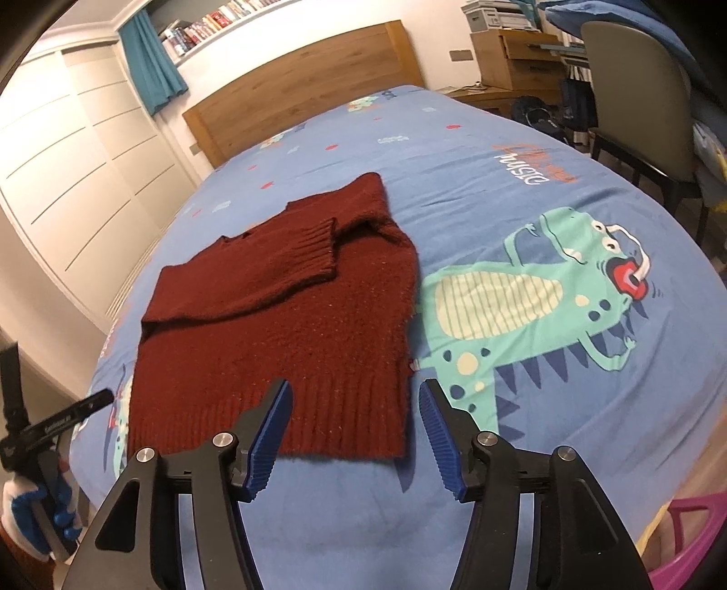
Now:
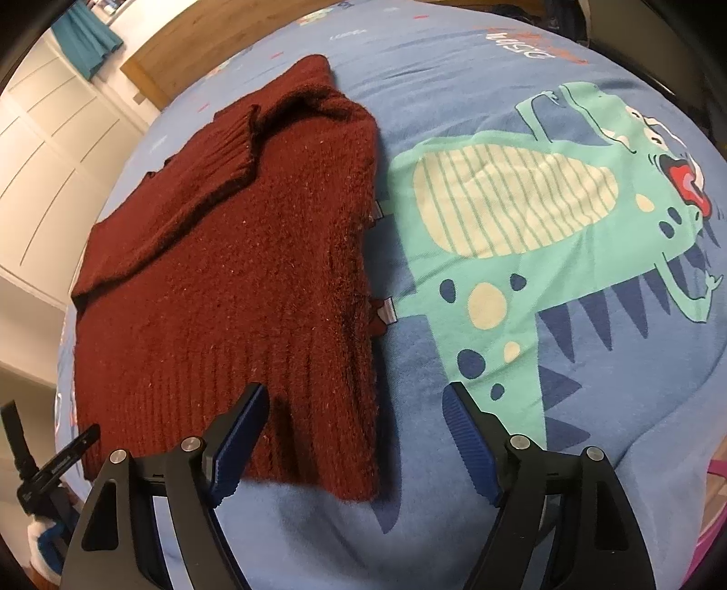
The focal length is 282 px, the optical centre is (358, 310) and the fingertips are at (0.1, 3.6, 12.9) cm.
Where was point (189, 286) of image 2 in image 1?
[284, 338]
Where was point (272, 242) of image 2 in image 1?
[351, 321]
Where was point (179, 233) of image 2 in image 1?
[275, 301]
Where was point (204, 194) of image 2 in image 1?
[298, 279]
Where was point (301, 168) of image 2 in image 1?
[370, 278]
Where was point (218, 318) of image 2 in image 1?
[310, 361]
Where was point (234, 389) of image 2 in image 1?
[321, 402]
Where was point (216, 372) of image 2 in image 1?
[306, 392]
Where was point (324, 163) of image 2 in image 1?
[385, 277]
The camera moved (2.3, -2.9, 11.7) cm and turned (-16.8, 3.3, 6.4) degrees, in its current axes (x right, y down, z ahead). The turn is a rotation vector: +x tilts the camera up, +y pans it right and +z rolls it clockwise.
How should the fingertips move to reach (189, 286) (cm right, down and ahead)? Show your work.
Same point in image 1: (284, 338)
Lens distortion: too large to triangulate
Estimated depth ≈ 17.9 cm
Right of the camera ≈ -12.4 cm
Down from the camera ≈ -1.8 cm
From the fingertips = (right, down, depth) − fingertips = (-12.4, -1.8, 17.9) − (0.1, 3.6, 12.9) = (-12.5, -5.4, 5.0) cm
Is that point where the fingertips would close? no
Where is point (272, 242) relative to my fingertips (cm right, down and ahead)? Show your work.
Same point in image 1: (351, 321)
Lens distortion: small
Without the rotation = (351, 321) rotated by (16.8, -3.3, -6.4) degrees = (331, 238)
Shift in x = 331 − 272 = 59 px
Pixels from centre = 331 − 358 = -27 px
Depth = (focal length × move right − pixels from centre × move ahead) ÷ shift = (282 × 2.3 − (-27) × 11.7) ÷ 59 = (648.6 − (-315.9)) ÷ 59 = 964.5 ÷ 59 = 16.3 cm
Right of the camera ≈ -5.3 cm
Down from the camera ≈ -4.2 cm
From the fingertips = (right, down, depth) − fingertips = (-5.3, -4.2, 16.3) − (0.1, 3.6, 12.9) = (-5.4, -7.8, 3.4) cm
Is that point where the fingertips would close? no
